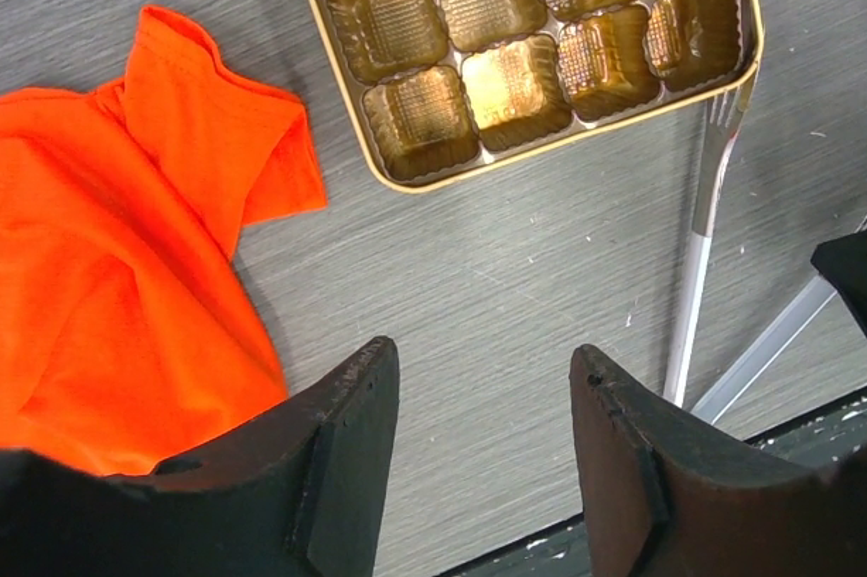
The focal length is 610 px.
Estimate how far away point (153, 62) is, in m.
0.267
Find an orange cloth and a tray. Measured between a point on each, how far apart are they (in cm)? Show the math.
Orange cloth: pixel (85, 354), depth ~ 27.0 cm
Tray: pixel (515, 40), depth ~ 28.5 cm
Difference in the image plane ~ 24.1 cm
Depth difference = 28.5 - 27.0 = 1.5 cm
Straight-line distance = sqrt(difference in the image plane**2 + depth difference**2) = sqrt(24.1**2 + 1.5**2) = 24.1 cm
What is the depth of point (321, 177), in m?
0.311
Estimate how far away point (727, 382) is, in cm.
38.5
